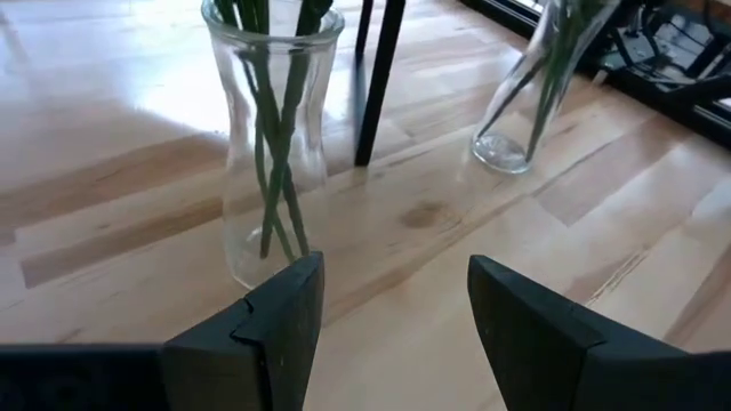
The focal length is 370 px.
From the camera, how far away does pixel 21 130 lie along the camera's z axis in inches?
10.00

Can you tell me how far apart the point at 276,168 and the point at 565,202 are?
10.07 inches

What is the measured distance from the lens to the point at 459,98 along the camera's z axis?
1.309ft

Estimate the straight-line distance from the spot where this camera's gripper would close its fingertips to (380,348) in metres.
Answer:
0.104

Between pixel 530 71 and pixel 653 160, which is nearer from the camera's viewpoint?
pixel 530 71

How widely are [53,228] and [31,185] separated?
42 millimetres

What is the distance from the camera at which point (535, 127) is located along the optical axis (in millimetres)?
310

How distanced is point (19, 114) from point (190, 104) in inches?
4.45

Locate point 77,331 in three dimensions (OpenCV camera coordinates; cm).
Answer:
(-13.9, 5.9, 17.5)

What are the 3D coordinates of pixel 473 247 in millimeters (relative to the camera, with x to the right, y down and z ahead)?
(74, 27, 259)

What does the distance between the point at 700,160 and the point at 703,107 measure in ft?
0.287

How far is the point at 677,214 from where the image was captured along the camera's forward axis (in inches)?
13.06

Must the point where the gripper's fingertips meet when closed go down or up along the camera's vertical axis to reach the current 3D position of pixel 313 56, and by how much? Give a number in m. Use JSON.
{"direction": "up", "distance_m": 0.072}

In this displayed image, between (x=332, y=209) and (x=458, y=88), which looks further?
(x=458, y=88)

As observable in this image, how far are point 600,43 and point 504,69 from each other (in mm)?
150

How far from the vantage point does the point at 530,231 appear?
0.281 meters

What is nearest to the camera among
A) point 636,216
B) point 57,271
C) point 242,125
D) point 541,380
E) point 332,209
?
point 541,380

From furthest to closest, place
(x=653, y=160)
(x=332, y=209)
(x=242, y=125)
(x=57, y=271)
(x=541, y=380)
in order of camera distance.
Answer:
(x=653, y=160), (x=332, y=209), (x=57, y=271), (x=242, y=125), (x=541, y=380)

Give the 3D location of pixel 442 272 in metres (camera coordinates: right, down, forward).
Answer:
(0.048, 0.042, 0.239)

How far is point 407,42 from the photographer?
1.557 feet

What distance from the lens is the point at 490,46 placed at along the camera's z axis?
1.696ft

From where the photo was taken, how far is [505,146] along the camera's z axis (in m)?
0.338

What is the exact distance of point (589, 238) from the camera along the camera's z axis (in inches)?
11.35

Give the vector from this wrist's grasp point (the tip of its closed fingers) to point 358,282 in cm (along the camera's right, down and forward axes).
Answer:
(-1.6, 2.6, 11.3)

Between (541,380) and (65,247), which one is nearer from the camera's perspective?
(541,380)

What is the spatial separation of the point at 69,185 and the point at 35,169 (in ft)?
0.087

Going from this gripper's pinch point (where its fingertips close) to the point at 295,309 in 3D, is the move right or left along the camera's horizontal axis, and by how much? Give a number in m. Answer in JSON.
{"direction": "left", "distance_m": 0.025}
